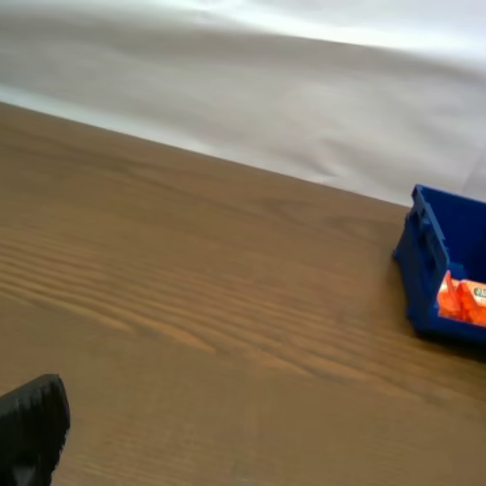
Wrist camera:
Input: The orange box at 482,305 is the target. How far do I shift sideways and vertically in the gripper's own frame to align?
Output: To center the orange box at 482,305 on the tool axis, the gripper moves 17.2 cm to the right and 14.7 cm down.
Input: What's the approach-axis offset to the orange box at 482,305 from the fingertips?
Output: Moving straight along its axis, the tool tip reaches the level of the orange box at 482,305 after 26.1 cm.
